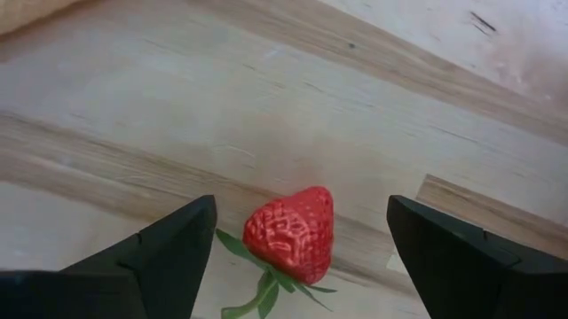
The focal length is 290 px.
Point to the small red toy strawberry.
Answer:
(291, 232)

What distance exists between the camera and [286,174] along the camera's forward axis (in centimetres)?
11.1

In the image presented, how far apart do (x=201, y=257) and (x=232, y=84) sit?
0.060 meters

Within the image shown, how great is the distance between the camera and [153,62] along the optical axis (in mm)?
100

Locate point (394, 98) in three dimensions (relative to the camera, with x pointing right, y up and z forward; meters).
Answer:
(0.043, 0.023, 0.111)

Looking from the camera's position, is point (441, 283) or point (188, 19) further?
point (188, 19)

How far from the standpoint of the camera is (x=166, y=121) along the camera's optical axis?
4.07 inches

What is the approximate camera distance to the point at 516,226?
12.7cm

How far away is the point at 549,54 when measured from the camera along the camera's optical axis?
11.6 centimetres

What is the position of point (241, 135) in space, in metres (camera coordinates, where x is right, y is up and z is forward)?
(-0.015, 0.009, 0.107)

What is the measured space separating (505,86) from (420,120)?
3.8 centimetres

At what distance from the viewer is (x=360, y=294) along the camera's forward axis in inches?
4.87

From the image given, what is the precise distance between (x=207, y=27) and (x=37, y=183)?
8.2 cm

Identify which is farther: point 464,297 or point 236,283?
point 236,283

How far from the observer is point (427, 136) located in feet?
0.378

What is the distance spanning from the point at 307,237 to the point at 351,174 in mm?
39

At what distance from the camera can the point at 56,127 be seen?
100 millimetres

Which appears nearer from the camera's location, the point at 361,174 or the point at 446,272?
the point at 446,272
